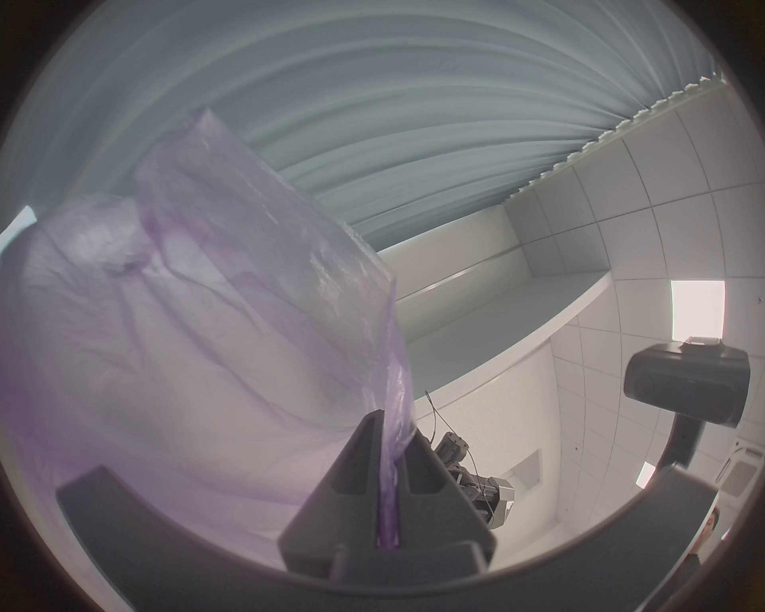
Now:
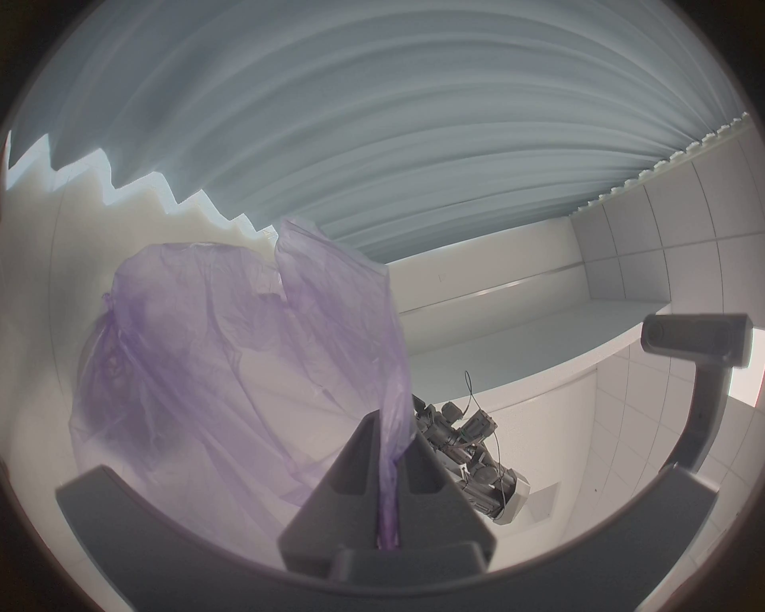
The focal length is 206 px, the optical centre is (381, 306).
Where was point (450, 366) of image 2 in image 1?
[411, 365]
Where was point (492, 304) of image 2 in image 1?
[440, 297]
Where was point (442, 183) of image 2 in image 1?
[374, 191]
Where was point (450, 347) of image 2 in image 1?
[407, 346]
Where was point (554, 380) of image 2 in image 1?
[511, 360]
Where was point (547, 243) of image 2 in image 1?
[485, 231]
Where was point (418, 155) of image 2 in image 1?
[346, 168]
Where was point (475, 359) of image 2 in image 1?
[433, 353]
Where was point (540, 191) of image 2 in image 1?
[472, 186]
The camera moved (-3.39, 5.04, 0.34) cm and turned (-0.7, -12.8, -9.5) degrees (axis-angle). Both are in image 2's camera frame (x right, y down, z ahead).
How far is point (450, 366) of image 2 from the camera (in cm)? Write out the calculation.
Same point in image 1: (411, 365)
Lens distortion: small
Corrected for the turn = (411, 365) rotated by (0.7, 12.8, 9.5) degrees = (449, 374)
Disparity in y = 374 - 366 = 8 px, too small to triangulate
Estimated depth ≈ 168.0 cm
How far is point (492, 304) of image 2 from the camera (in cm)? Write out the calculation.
Same point in image 1: (440, 297)
Lens distortion: too large to triangulate
Estimated depth ≈ 210.7 cm
